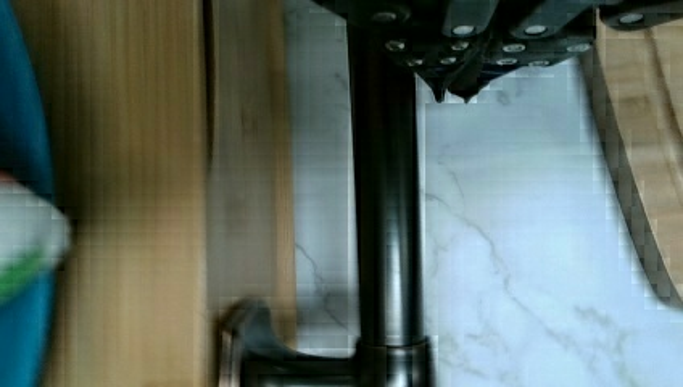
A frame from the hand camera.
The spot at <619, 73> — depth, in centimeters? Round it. Around 22 cm
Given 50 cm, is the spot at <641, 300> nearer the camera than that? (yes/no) Yes
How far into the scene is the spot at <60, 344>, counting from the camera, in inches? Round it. Around 5 in
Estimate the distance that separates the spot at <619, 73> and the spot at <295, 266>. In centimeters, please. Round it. Around 18 cm
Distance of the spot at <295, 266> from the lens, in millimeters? Around 252 mm
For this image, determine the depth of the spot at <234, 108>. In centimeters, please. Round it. Around 17 cm
